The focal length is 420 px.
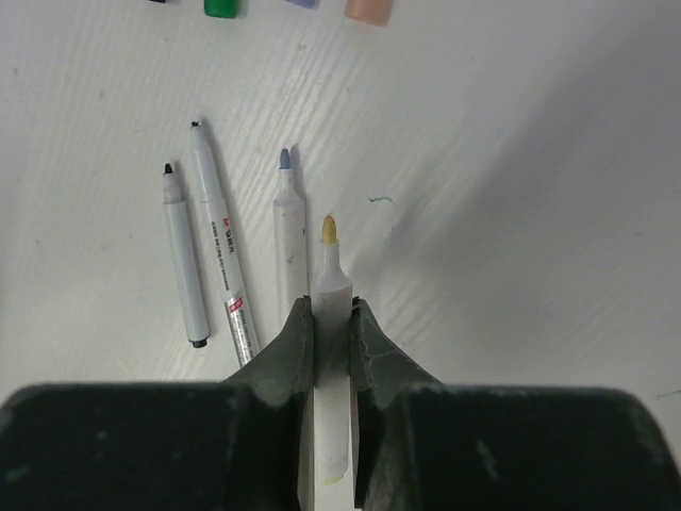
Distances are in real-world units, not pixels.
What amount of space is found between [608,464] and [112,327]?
235 mm

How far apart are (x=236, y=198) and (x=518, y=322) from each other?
0.406ft

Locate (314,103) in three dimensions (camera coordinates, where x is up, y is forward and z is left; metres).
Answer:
(0.056, 0.151, 0.009)

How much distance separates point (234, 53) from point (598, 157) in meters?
0.132

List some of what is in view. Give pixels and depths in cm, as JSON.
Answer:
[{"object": "yellow-tipped pen", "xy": [330, 256], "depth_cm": 12.6}]

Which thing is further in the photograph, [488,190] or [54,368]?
[54,368]

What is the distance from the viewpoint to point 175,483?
0.099ft

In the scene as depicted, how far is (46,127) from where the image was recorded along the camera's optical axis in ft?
0.600

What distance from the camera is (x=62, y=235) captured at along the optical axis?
204 mm

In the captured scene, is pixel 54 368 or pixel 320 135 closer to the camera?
pixel 320 135

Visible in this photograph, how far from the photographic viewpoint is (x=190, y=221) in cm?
18.1

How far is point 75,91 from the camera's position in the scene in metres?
0.173

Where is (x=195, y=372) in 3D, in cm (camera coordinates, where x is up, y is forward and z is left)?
(-6.0, 21.5, 7.5)

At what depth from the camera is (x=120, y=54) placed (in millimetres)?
162

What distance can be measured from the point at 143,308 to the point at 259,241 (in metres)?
0.078

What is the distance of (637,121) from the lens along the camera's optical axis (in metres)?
0.129

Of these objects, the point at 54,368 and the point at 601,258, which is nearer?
the point at 601,258

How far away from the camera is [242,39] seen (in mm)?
149
